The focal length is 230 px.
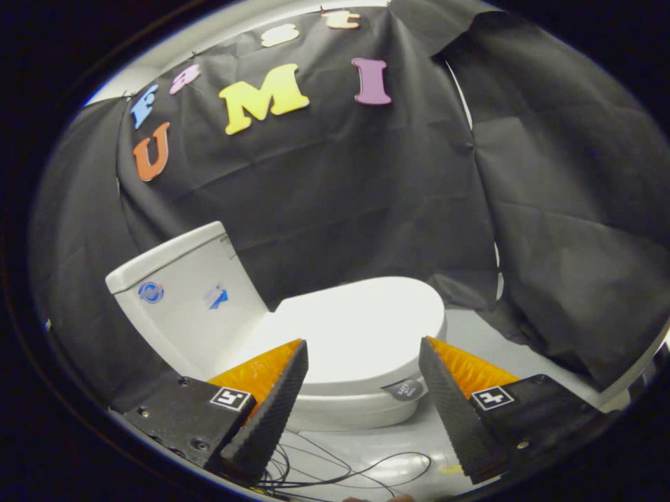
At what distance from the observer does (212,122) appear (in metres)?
0.757

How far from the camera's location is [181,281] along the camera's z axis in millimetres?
388

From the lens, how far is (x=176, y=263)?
15.17 inches

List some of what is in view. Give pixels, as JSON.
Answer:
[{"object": "smooth white ceramic toilet", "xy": [347, 411]}]

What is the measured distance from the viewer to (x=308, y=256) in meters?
1.092

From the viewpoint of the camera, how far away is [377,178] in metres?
0.912

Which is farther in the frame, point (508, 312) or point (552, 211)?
point (508, 312)

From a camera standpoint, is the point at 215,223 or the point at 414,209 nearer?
the point at 215,223

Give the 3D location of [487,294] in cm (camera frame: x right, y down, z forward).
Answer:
(78.1, 26.2, 94.8)

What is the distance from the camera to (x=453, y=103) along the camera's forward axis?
0.616 metres

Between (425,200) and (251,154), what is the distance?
0.816m

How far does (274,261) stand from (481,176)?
1.053m

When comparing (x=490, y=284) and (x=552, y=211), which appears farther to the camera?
(x=490, y=284)

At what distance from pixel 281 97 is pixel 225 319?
966 mm

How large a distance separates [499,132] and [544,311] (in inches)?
28.83

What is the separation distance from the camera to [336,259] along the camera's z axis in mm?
1106

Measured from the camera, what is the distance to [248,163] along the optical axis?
0.870 m

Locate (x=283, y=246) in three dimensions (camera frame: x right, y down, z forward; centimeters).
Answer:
(-24.9, -2.5, 106.7)
